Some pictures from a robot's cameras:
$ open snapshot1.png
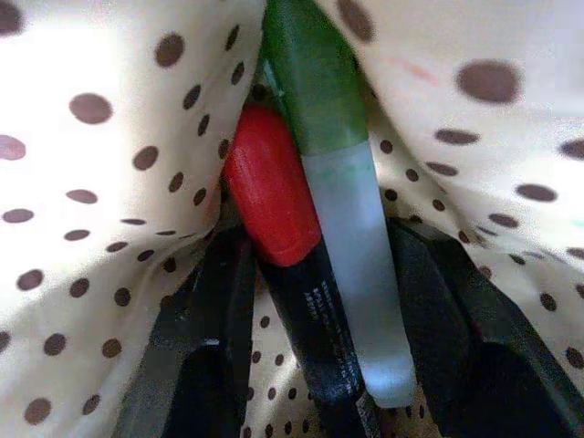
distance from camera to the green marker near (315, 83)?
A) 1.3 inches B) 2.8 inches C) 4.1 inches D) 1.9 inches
B

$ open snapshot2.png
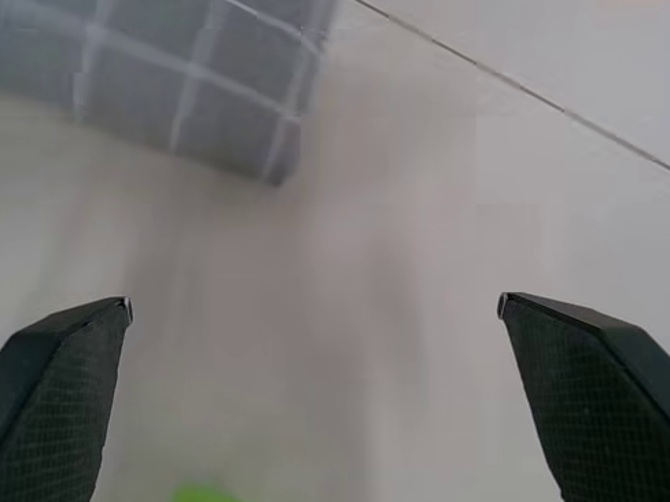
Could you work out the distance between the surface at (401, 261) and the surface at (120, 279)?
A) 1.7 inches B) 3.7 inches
B

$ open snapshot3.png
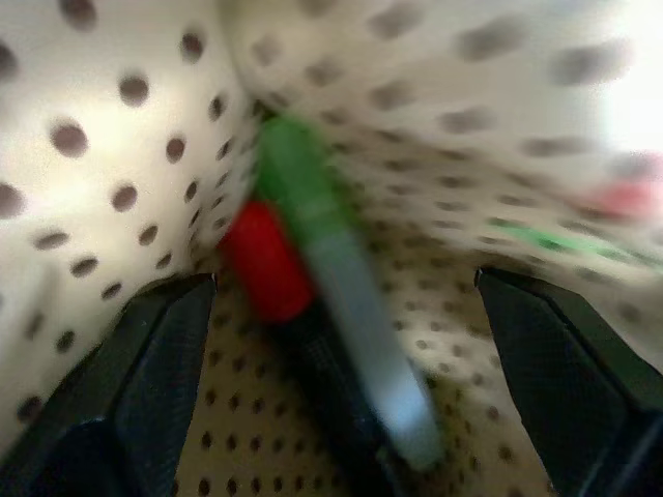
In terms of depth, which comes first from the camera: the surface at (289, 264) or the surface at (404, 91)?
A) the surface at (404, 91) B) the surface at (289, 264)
A

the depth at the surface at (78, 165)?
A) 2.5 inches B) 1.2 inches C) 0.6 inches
A

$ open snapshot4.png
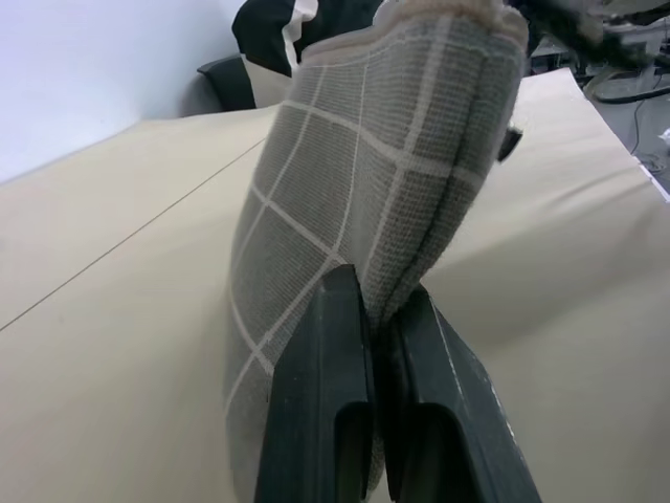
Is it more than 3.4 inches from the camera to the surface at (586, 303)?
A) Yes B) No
A

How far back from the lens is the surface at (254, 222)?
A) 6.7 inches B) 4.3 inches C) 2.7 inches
A

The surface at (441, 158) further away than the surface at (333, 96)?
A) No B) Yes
A

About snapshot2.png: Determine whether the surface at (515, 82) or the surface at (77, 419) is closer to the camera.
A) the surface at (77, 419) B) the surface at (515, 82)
A

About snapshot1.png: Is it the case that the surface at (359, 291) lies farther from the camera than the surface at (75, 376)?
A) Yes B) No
A

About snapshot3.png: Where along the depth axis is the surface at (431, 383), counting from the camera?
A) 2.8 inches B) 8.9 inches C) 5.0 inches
C

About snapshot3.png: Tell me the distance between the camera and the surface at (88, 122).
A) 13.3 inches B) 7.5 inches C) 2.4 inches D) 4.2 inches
C

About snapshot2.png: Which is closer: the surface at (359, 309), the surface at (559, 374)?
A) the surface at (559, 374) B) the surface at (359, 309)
A

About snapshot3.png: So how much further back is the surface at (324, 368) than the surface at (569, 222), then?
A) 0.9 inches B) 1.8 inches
B

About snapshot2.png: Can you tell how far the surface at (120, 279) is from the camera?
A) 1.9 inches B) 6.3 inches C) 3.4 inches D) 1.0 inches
B

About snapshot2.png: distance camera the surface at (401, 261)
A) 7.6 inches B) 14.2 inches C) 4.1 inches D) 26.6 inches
A

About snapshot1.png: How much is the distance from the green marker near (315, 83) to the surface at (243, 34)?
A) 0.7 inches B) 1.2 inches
A

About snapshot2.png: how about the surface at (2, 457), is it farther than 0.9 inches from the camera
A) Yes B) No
A

